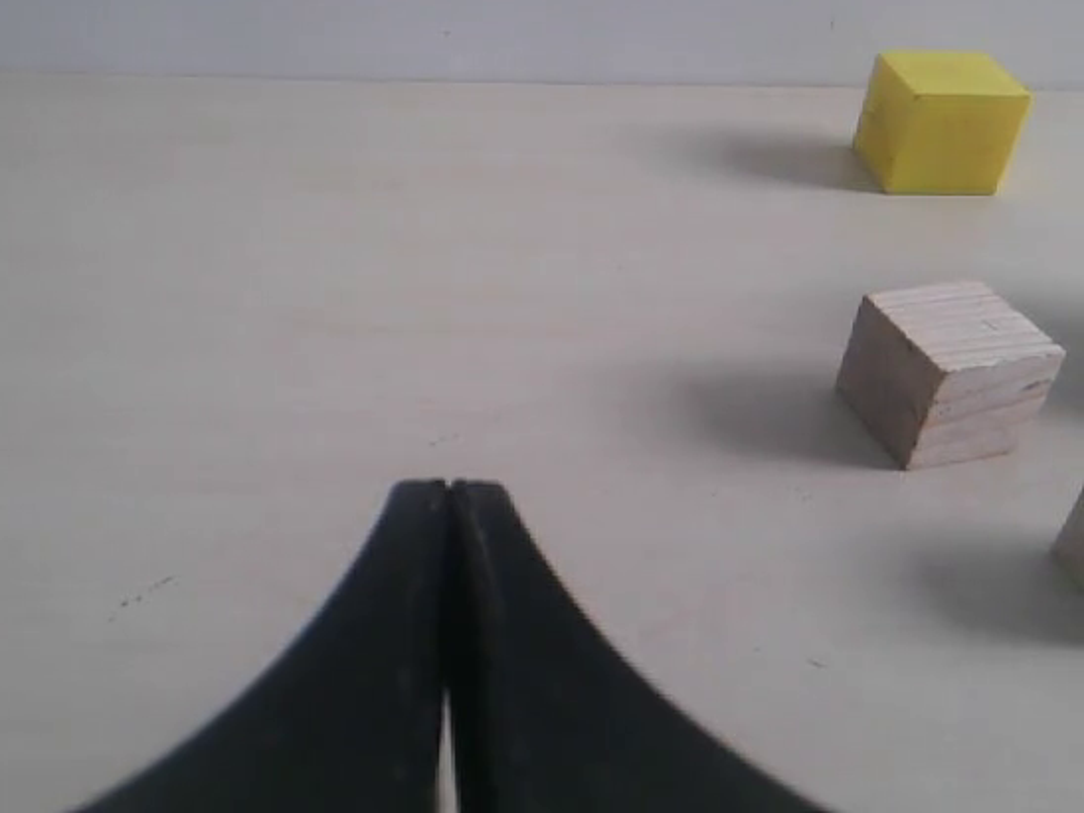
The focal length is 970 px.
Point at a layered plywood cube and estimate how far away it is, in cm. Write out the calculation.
Location: (950, 372)
Opposite edges: (860, 307), (1020, 437)
Size in pixels = sqrt((1020 - 860)**2 + (437 - 307)**2) = 206 px
Physical size ~ 7.5 cm
Depth = focal length * physical size / size in pixels = 970 * 7.5 / 206 = 35.3 cm
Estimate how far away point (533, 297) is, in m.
0.460
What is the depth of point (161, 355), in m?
0.423
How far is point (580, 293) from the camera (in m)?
0.462
